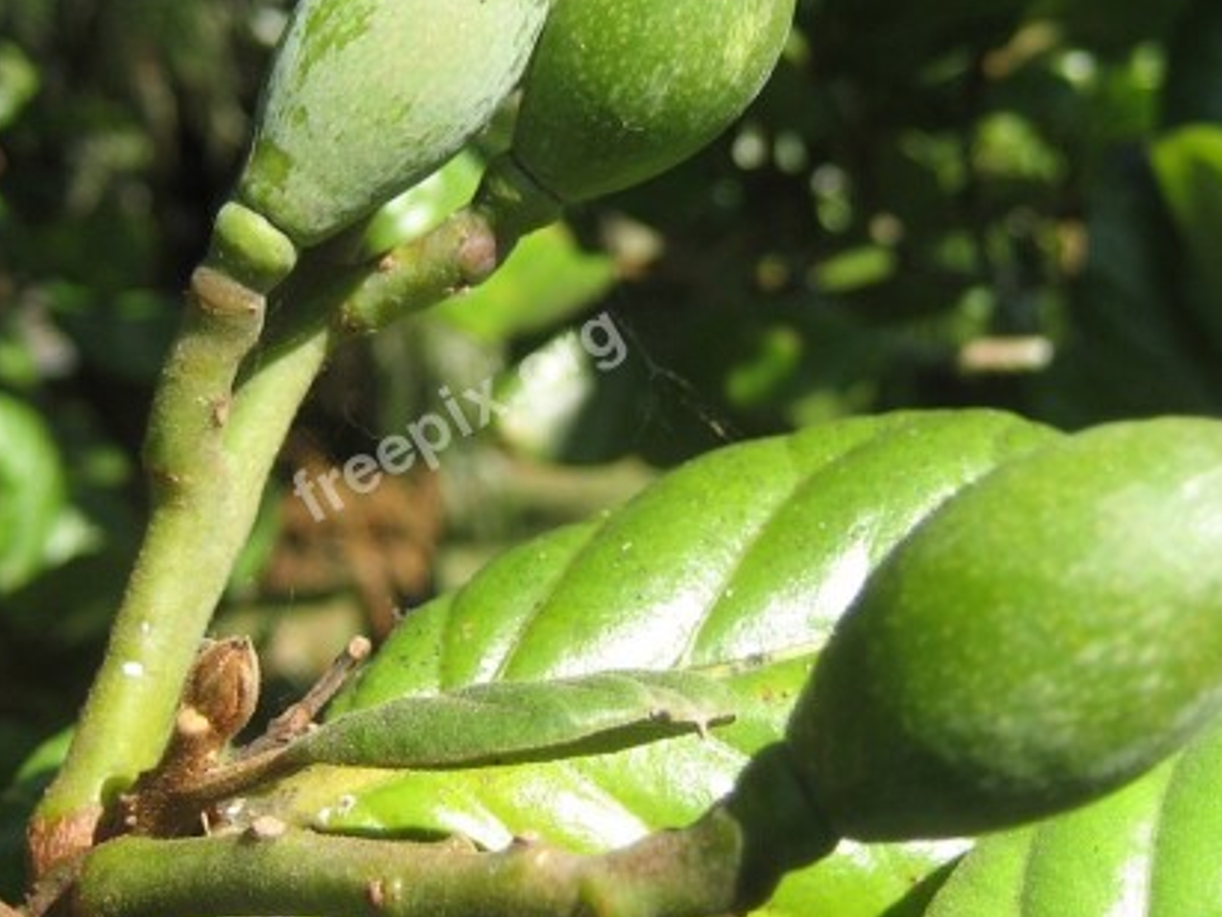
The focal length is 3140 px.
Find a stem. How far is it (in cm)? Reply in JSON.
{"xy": [458, 876], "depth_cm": 22.0}
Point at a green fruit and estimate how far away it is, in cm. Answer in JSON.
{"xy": [1057, 627], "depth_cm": 20.1}
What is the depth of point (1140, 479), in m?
0.20
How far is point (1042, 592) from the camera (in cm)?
20.1
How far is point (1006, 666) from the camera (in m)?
0.20
